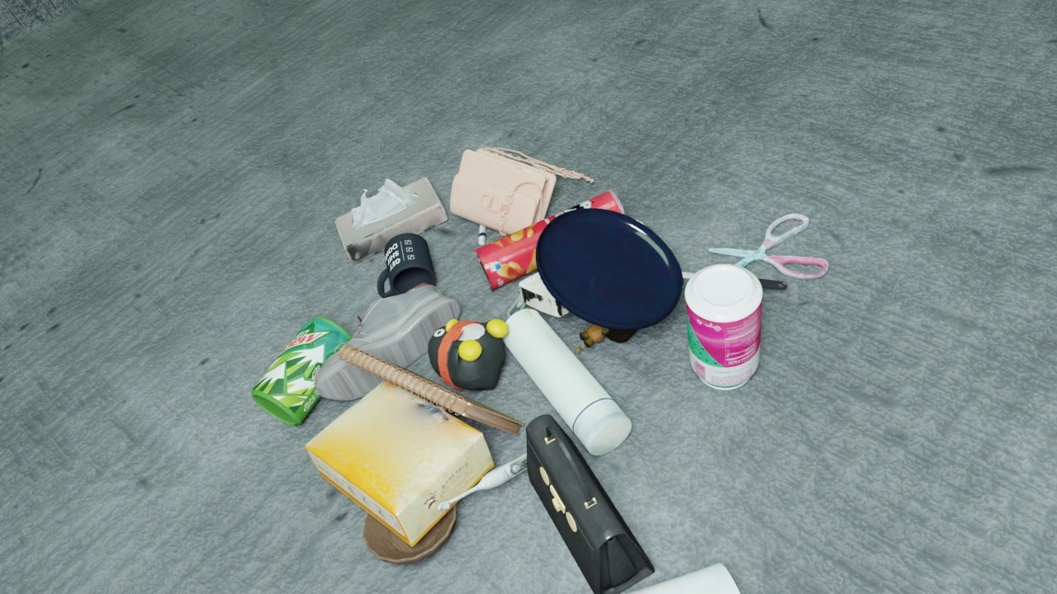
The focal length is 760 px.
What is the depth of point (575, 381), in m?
0.969
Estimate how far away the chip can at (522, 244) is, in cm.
116.7
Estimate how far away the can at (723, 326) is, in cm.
93.8
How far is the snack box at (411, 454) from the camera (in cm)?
94.9
